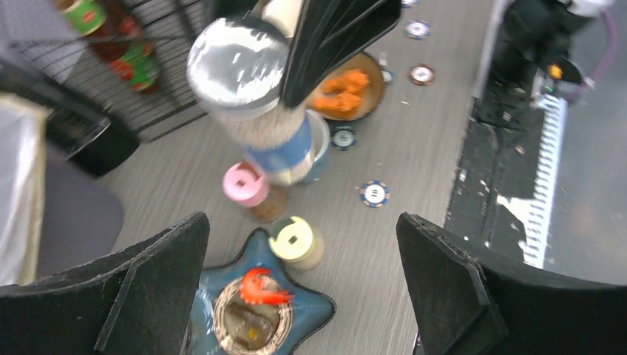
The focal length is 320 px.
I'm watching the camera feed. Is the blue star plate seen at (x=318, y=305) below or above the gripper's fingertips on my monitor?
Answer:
below
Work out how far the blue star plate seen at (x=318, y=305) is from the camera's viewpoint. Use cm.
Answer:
~39.3 cm
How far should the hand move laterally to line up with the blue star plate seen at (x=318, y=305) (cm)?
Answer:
right 0.9 cm
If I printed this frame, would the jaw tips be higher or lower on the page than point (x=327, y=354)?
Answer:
higher
